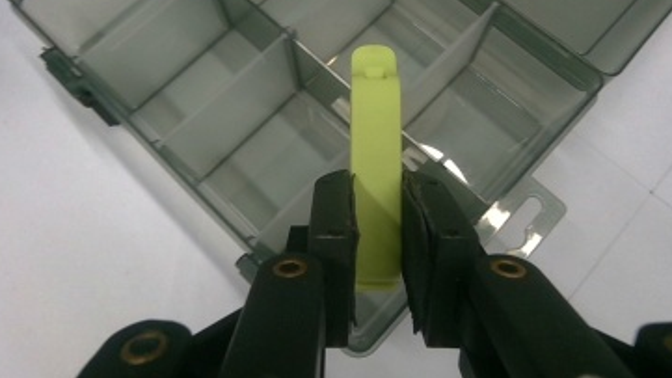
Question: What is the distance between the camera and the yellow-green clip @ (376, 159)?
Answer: 10.3 cm

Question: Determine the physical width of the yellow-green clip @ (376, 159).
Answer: 1.3 cm

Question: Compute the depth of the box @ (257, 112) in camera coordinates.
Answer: 17.3 cm

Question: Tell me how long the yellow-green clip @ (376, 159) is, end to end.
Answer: 6.9 cm

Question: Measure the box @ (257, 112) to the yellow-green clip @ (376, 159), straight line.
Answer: 8.7 cm

